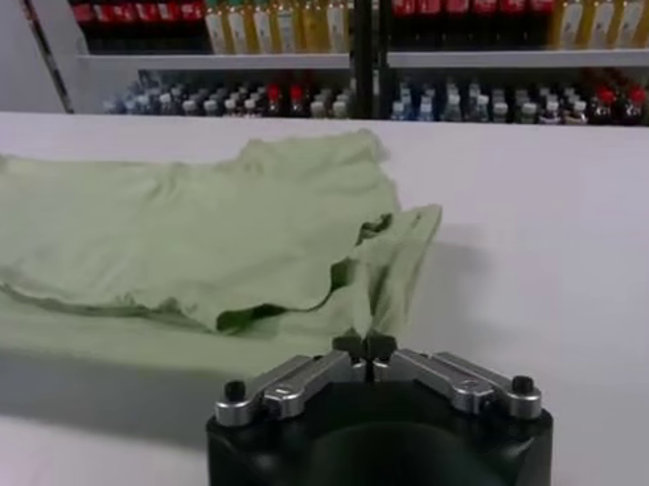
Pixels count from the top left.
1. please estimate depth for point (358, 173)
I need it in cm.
48.7
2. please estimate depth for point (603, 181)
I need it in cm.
45.3
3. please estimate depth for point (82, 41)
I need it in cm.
145.5
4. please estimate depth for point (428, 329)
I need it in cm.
31.4
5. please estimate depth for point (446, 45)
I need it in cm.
120.5
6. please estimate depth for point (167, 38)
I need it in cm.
138.1
